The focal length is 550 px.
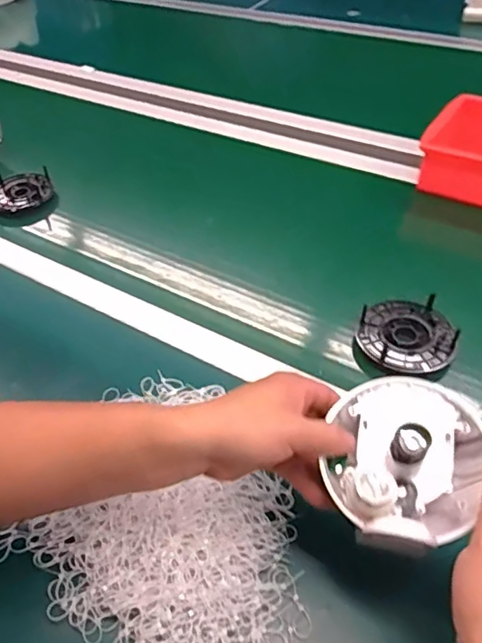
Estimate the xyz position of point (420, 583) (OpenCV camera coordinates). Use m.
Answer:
(0.141, 0.210, 0.447)

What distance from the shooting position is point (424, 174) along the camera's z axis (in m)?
0.799

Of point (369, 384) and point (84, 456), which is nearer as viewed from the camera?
point (84, 456)

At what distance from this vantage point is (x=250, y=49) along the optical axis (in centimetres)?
142.7

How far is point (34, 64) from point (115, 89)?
0.235 m

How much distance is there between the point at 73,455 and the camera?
380 millimetres

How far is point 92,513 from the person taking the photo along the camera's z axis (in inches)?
18.10

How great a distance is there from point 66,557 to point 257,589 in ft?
0.532

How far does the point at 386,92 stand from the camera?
1337mm

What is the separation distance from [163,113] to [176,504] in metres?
0.791

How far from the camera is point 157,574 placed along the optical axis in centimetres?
42.2

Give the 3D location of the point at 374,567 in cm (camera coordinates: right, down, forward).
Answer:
(10.7, 20.3, 45.6)

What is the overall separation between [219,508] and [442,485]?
17.6 cm

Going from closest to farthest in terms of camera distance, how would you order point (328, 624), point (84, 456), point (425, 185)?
point (84, 456)
point (328, 624)
point (425, 185)

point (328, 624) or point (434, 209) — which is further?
point (434, 209)

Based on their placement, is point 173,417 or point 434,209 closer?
point 173,417

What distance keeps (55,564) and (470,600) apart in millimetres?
318

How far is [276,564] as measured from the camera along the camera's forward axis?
44.3cm

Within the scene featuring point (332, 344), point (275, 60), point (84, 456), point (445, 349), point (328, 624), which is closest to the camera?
point (84, 456)

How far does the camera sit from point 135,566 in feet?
1.400

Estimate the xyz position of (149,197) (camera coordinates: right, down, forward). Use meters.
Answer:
(-0.178, -0.233, 1.031)

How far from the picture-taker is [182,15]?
4.799 feet

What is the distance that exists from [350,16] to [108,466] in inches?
49.98
